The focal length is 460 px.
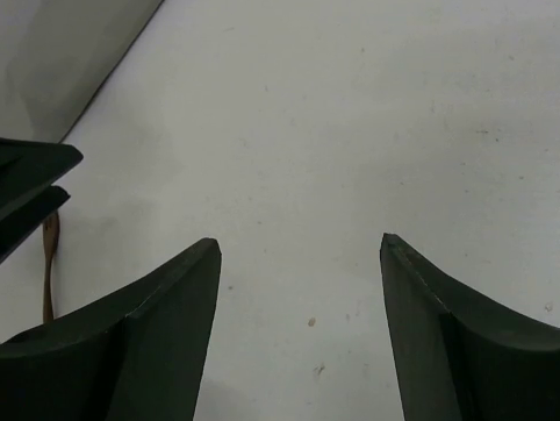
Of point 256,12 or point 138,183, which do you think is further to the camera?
point 138,183

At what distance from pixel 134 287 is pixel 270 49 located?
26.7cm

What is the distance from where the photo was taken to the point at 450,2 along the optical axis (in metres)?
0.25

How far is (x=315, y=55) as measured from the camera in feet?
1.00

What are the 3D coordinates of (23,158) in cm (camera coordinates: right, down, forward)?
(-16.0, -3.3, 29.8)

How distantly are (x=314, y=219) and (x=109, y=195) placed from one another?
228 mm

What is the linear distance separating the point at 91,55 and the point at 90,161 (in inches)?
4.29

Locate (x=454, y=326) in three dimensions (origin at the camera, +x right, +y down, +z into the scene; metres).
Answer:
(0.029, 0.019, 0.076)

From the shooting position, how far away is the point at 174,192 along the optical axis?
367mm

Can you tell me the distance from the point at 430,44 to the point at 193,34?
8.71 inches

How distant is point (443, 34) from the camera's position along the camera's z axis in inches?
9.95

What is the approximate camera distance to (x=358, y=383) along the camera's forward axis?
0.817ft

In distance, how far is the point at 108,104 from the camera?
46.9 centimetres

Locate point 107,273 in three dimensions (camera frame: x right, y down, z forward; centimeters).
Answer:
(-14.7, 5.4, 40.6)

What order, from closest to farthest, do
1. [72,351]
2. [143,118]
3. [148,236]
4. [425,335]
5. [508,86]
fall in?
1. [72,351]
2. [425,335]
3. [508,86]
4. [148,236]
5. [143,118]

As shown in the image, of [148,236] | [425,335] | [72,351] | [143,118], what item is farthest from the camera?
[143,118]

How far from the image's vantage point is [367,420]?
24.2 cm

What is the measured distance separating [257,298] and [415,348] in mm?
205

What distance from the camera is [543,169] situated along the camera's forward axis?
0.21 metres

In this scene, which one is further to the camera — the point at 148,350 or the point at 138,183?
the point at 138,183

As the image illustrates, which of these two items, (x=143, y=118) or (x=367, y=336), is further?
(x=143, y=118)

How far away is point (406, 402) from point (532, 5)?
8.63 inches

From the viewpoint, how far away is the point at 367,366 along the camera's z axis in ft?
0.81
